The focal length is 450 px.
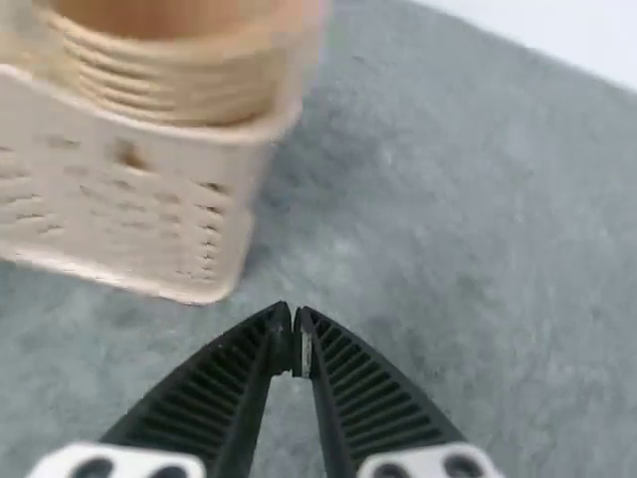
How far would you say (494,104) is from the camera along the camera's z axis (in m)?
0.38

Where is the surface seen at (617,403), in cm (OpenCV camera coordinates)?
(18.7, 10.6, 29.1)

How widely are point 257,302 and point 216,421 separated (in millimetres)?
176

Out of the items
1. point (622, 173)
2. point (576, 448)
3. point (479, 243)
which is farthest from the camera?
point (622, 173)

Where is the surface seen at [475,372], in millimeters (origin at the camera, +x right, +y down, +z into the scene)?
(90, 82, 277)

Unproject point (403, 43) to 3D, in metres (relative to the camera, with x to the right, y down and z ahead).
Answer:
(0.065, -0.170, 0.389)

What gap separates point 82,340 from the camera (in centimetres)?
23.3

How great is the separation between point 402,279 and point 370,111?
13.8 centimetres

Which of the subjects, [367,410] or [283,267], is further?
[283,267]

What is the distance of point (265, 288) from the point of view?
0.877 feet

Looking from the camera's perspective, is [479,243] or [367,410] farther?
[479,243]

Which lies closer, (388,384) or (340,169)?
(388,384)

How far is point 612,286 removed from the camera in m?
0.33

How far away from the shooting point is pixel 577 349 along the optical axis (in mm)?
302

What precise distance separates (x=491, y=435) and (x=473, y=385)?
0.03m

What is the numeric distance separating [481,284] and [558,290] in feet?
0.20

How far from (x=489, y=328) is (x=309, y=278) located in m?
0.12

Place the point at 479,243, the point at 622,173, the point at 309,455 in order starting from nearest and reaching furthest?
the point at 309,455 < the point at 479,243 < the point at 622,173

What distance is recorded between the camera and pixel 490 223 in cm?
32.9

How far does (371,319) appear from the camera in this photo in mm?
275

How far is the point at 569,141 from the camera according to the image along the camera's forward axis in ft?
1.27

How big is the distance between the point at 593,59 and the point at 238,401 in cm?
47.8

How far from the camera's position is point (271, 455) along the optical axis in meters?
0.23
